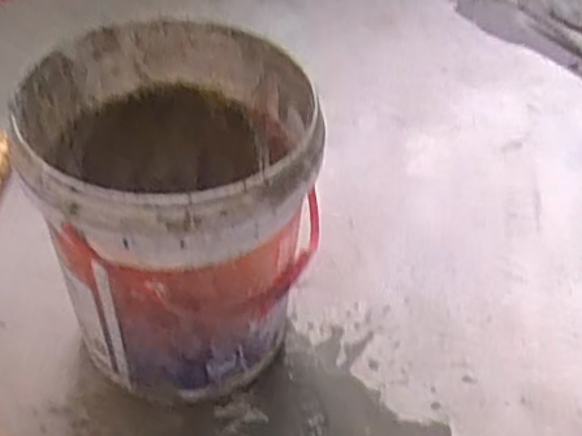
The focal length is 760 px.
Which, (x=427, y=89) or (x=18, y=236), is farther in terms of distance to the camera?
(x=427, y=89)

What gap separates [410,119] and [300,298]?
399mm

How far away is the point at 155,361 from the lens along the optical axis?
0.831m

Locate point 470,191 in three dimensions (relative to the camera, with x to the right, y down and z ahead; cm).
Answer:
(27.3, -4.0, 114.9)

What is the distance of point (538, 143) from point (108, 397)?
75.5 cm

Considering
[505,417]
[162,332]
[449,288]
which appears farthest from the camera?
[449,288]

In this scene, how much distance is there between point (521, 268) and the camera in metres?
1.065

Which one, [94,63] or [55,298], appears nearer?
[94,63]

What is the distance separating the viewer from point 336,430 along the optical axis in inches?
35.30

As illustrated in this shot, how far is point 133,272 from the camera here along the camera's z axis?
0.720 metres

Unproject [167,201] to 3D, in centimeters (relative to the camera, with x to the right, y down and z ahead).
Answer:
(-10.3, -1.4, 63.8)

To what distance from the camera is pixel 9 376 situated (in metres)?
0.923

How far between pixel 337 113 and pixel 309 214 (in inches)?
15.82

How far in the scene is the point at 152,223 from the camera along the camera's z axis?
0.652 meters

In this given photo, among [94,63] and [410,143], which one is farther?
[410,143]

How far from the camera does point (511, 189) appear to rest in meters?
1.142

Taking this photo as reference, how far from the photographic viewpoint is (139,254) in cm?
67.9

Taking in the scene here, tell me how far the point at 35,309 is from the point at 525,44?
901mm

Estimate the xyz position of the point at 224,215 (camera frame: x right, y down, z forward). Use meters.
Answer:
(-0.058, -0.002, 0.668)

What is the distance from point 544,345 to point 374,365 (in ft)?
0.760

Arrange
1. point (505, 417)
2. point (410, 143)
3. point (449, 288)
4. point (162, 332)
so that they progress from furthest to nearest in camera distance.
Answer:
point (410, 143), point (449, 288), point (505, 417), point (162, 332)

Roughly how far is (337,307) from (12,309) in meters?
0.412

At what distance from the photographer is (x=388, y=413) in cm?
92.0
